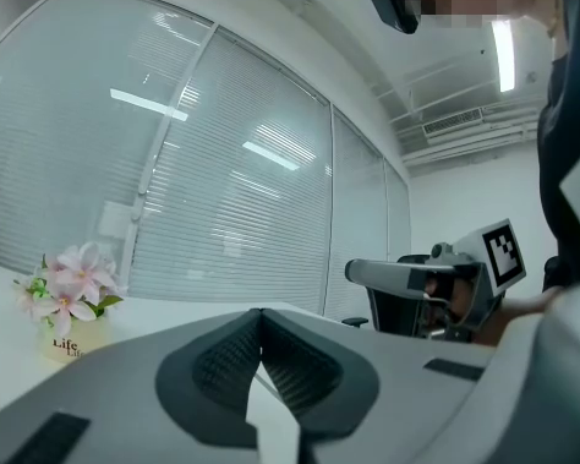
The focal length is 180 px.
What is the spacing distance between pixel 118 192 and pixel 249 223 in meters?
0.555

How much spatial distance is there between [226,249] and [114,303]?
22.79 inches

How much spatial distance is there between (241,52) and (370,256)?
6.080 ft

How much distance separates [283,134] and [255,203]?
0.493 metres

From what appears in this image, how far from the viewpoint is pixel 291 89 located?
110.9 cm

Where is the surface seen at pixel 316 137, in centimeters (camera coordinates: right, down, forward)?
(20.3, -66.5, 122.7)

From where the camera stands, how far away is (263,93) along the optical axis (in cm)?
93.6

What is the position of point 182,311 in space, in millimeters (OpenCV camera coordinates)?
(-332, 263, 506)

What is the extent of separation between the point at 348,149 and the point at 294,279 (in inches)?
47.09

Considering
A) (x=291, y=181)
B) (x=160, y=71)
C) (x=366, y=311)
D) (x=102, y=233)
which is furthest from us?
(x=366, y=311)

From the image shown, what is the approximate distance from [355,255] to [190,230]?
1.207 metres

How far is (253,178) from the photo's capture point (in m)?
0.861

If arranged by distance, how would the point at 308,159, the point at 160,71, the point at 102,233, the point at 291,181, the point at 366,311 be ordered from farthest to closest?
the point at 366,311 > the point at 308,159 > the point at 291,181 > the point at 160,71 > the point at 102,233

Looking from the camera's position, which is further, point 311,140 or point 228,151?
point 311,140

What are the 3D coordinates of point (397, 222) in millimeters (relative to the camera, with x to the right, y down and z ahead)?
(1341, -106, 2214)

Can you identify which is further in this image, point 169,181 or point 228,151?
point 228,151

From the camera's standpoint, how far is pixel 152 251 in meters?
0.551

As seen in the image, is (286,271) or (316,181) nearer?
(286,271)

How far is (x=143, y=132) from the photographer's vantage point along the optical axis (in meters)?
0.513

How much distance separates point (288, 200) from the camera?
3.297 ft

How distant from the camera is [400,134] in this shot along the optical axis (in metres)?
2.724

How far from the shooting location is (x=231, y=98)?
0.790 meters

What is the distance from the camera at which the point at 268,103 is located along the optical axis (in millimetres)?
956
